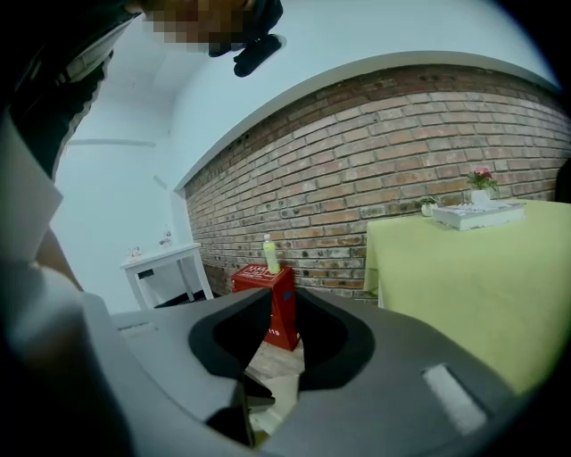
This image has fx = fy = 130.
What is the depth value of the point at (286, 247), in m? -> approx. 0.777 m
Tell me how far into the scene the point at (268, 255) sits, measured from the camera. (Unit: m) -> approx. 0.709 m
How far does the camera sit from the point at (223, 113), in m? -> approx. 0.707 m
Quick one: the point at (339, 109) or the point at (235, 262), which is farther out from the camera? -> the point at (235, 262)
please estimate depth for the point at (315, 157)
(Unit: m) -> approx. 0.611 m
